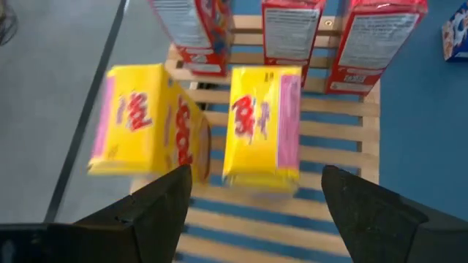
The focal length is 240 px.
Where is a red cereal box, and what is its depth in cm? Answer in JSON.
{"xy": [195, 20], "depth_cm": 19.3}
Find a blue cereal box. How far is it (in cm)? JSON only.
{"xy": [455, 26], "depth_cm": 38.9}
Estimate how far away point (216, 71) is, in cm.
27.0
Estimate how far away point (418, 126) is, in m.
0.387
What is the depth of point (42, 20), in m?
1.910
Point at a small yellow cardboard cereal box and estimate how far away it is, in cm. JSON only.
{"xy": [153, 135], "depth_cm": 14.3}
